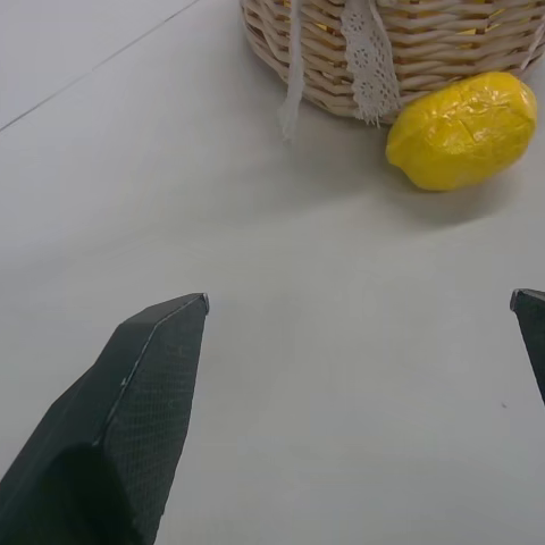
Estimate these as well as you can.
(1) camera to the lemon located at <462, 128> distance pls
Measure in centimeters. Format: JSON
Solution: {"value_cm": 20.7}
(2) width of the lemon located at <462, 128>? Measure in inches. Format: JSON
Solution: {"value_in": 1.9}
